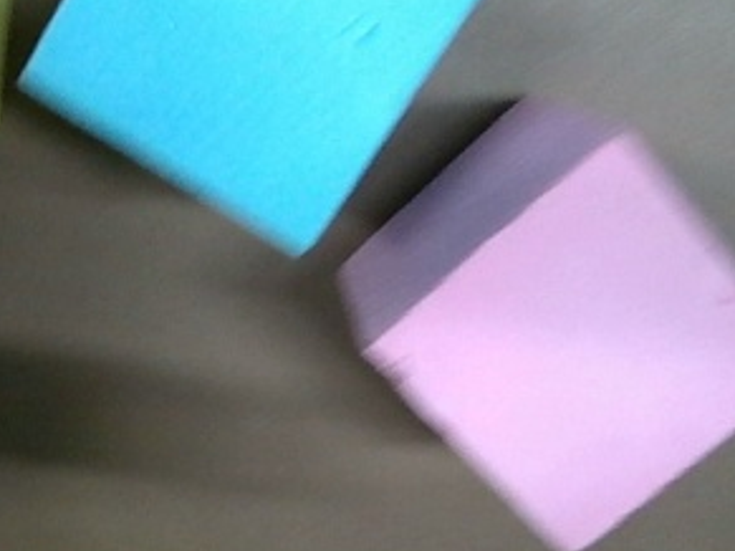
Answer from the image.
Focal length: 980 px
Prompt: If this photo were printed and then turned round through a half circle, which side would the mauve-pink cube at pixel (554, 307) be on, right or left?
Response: left

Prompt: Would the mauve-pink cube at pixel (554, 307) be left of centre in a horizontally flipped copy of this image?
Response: yes

